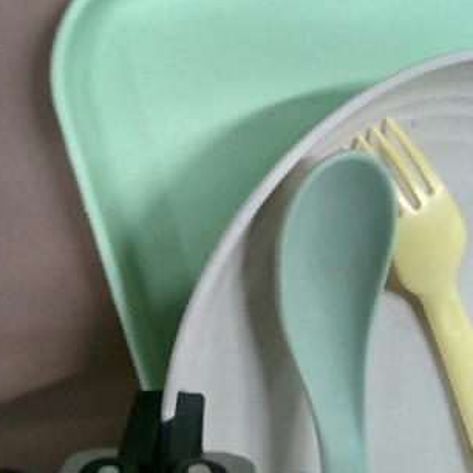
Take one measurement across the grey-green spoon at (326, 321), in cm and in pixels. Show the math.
True size ~ 7.7 cm
Edge pixels: (315, 424), (346, 151)
Size in pixels = sqrt((346 - 315)**2 + (424 - 151)**2) = 275 px
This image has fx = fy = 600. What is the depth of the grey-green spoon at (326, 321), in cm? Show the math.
Distance from the camera = focal length * true size / size in pixels = 600 * 7.7 / 275 = 16.8 cm
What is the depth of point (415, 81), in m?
0.152
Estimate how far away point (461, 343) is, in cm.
19.4
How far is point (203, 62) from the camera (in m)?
0.171
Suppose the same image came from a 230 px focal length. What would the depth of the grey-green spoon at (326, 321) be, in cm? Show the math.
Distance from the camera = focal length * true size / size in pixels = 230 * 7.7 / 275 = 6.4 cm
